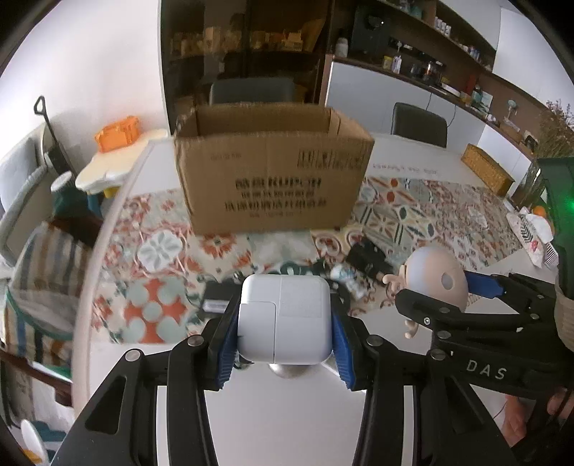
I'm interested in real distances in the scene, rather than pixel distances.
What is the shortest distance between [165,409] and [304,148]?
1.050ft

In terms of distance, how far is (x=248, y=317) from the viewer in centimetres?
9.7

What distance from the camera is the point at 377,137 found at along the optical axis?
0.647m

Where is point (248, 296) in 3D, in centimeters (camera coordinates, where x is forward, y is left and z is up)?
(10.4, 1.8, -2.6)

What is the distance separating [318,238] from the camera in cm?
32.5

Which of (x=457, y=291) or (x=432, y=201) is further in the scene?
(x=432, y=201)

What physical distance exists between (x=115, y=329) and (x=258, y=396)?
0.638ft

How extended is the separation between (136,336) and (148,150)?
511 millimetres

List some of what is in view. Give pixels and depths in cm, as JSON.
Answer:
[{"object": "cardboard box", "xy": [269, 175], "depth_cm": 24.2}, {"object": "white charger", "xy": [285, 317], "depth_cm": 9.8}]

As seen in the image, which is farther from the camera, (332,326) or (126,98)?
(126,98)

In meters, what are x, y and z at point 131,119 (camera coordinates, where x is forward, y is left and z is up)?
(1.014, 1.008, 0.814)

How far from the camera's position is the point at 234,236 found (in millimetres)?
315

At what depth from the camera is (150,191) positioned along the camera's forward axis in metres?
0.374

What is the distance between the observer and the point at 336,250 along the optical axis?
0.315m

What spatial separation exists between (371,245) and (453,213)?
0.320m

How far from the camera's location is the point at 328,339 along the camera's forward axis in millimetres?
93

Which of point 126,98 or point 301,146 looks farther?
point 126,98

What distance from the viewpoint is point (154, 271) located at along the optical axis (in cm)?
26.4
